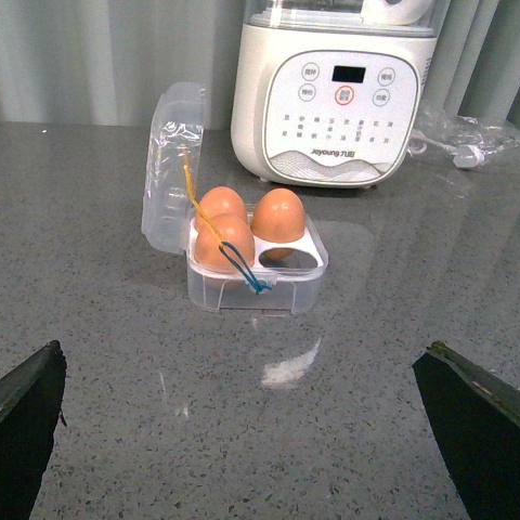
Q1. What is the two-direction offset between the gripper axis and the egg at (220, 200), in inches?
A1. Right by 0.2 in, down by 2.0 in

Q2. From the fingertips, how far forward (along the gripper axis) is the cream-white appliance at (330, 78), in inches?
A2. 14.8 in

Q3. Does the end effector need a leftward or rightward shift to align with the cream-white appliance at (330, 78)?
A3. Right

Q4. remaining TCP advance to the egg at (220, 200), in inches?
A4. 9.0 in

